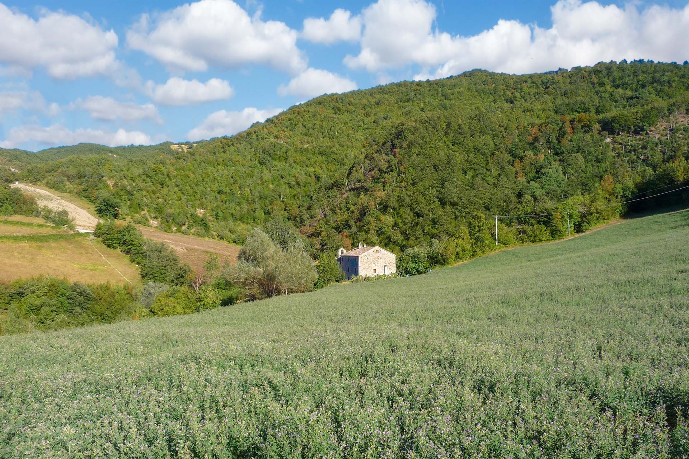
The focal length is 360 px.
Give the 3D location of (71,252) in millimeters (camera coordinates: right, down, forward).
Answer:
(-46371, 3867, 61625)

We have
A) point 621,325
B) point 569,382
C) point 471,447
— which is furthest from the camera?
point 621,325

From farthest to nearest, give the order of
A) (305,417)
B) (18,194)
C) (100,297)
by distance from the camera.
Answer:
(18,194), (100,297), (305,417)

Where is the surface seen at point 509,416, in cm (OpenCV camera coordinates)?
(204, 231, 450)

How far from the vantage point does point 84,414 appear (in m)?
5.07

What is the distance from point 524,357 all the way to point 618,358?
2006 millimetres

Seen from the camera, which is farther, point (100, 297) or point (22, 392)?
point (100, 297)

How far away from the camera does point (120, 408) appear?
5203 mm

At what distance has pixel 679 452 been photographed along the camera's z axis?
383 cm

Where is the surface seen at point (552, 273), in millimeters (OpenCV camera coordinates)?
(15309, 3210, 26734)

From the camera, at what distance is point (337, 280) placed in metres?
59.5

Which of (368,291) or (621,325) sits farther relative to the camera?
(368,291)

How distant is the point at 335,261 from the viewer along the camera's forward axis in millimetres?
60062

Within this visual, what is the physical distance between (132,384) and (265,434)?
3244mm

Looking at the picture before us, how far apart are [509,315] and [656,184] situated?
250ft

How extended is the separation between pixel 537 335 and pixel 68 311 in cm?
5673

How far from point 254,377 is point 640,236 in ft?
168

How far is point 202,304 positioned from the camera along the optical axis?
1473 inches

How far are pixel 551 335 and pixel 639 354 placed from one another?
2.72 meters

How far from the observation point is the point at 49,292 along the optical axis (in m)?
47.6

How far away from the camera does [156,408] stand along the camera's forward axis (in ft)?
16.7

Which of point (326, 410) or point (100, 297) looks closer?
point (326, 410)

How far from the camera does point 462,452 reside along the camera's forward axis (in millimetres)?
3902
